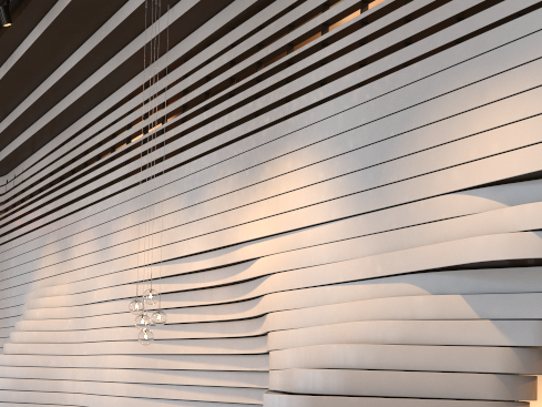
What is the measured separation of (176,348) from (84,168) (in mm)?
4225

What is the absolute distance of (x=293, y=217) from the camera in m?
8.91

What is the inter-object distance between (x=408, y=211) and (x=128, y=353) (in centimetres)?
578

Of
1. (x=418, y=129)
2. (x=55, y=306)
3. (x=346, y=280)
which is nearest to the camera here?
(x=418, y=129)

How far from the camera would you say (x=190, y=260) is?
10.8 meters

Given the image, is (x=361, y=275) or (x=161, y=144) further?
(x=161, y=144)

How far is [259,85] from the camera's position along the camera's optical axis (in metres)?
9.73

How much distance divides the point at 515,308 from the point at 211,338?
17.1 ft

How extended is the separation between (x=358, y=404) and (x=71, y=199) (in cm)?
904

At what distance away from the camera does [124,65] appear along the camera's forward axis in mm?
12426

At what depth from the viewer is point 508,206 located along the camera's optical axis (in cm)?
673

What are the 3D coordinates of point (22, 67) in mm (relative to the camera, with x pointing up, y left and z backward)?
(1903, 3453, -13596)

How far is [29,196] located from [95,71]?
4.85 m

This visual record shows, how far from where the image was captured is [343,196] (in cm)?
832

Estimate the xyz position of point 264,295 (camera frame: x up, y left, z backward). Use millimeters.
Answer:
(-894, 64, -9536)

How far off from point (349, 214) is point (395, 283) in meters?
0.90

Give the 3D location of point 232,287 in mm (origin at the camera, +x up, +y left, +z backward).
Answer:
(-883, 405, -10274)

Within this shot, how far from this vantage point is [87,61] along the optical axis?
1281 centimetres

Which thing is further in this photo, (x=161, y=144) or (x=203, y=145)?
(x=161, y=144)

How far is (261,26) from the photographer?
1007cm

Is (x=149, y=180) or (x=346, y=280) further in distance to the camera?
(x=149, y=180)

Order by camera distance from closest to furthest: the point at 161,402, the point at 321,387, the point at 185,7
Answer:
1. the point at 321,387
2. the point at 185,7
3. the point at 161,402

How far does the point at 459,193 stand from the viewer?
7050 millimetres
